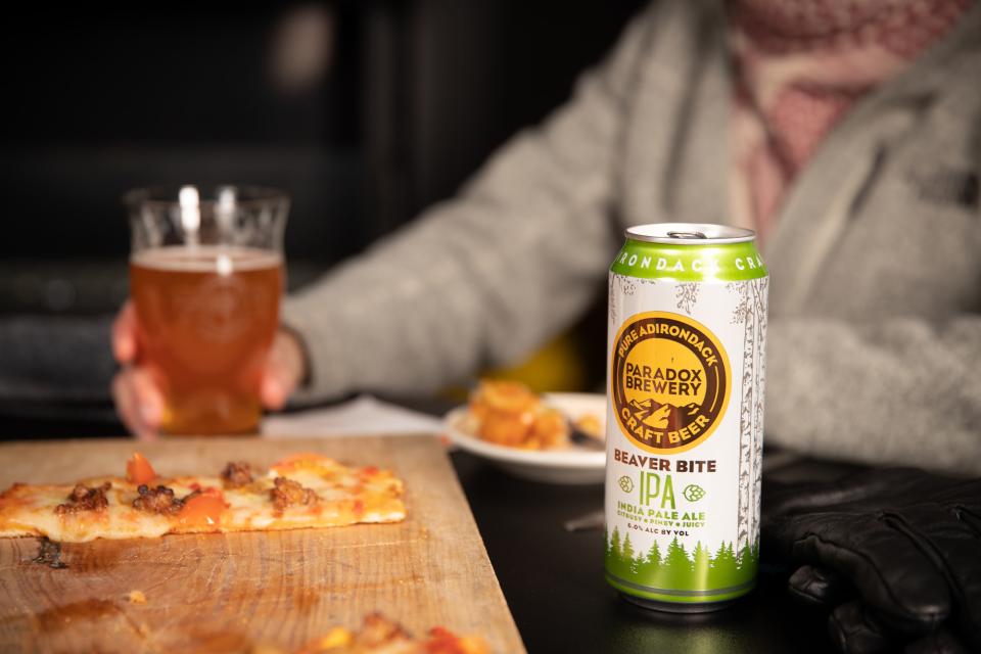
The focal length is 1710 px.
**How long is the drinking glass seen at (x=207, y=299) physically (centimeters)?**
13.9

**How wide should I open the fingers to get around the drinking glass seen at (x=207, y=299) (centimeters)?**
8.4

**What gripper opening do I need for the beer can seen at (x=685, y=416) (centimeters)?**
6.1

